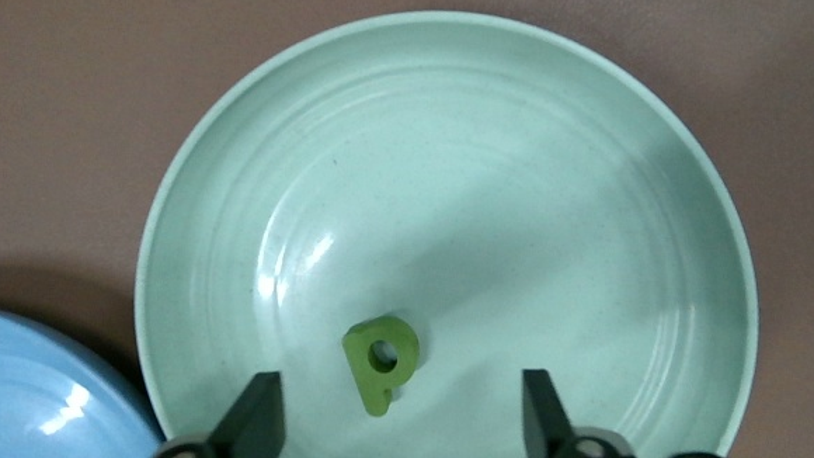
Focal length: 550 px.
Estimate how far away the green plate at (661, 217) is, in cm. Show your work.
Real size ≈ 19.2 cm
Edge pixels: (138, 269), (751, 269)
Size in pixels = 751 − 138 = 613 px
Distance from the camera = focal length × real size / size in pixels = 550 × 19.2 / 613 = 17.2 cm
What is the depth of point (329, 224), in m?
0.193
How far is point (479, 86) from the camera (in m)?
0.178
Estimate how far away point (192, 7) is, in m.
0.195
